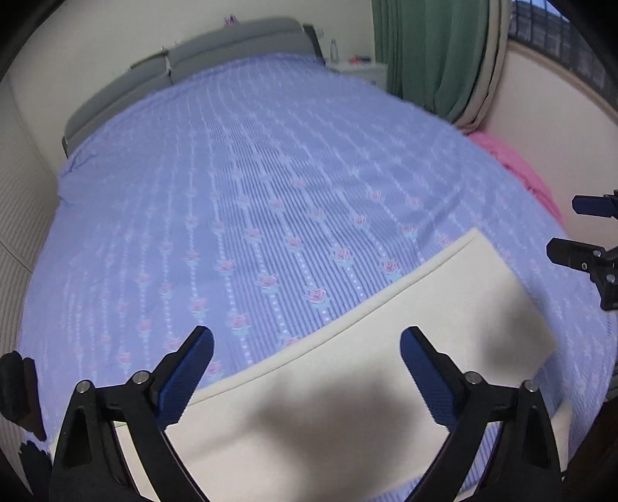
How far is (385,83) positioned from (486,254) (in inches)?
84.73

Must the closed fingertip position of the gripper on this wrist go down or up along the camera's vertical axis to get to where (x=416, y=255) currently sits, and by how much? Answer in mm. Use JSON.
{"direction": "up", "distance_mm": 46}

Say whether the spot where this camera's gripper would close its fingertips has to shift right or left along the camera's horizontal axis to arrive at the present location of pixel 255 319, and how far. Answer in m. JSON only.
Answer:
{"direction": "left", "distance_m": 0.069}

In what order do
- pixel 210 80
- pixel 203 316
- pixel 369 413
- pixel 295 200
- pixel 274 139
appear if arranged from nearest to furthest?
pixel 369 413 → pixel 203 316 → pixel 295 200 → pixel 274 139 → pixel 210 80

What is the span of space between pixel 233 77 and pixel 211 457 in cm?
151.9

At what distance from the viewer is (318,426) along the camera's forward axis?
0.751 ft

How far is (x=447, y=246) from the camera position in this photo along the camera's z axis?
0.333 metres

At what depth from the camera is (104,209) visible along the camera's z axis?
520mm

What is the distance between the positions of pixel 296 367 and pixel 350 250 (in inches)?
7.23

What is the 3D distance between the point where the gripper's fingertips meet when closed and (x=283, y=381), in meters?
0.170

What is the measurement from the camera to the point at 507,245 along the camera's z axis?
327mm

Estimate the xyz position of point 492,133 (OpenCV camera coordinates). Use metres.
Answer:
(1.237, -0.870, 1.062)

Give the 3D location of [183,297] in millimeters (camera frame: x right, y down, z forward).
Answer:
(-193, 54, 339)

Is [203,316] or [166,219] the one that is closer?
[203,316]

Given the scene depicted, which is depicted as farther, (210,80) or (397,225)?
(210,80)

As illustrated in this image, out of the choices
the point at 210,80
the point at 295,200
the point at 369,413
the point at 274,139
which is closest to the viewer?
the point at 369,413

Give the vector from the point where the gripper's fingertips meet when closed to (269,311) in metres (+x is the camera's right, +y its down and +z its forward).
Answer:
(-0.050, 0.029, 0.186)

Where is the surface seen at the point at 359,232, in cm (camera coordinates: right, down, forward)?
(8.1, -4.9, 37.0)

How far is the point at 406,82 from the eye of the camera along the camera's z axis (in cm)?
139.6

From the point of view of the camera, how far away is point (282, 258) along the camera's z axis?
0.359 meters

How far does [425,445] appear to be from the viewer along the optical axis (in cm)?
19.9

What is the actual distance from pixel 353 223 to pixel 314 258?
0.090 metres

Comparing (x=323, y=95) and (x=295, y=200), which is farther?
(x=323, y=95)

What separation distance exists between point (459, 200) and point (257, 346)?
439 mm

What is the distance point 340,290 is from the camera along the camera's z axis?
1.055 feet

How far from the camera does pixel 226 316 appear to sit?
317 mm

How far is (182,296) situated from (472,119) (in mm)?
1805
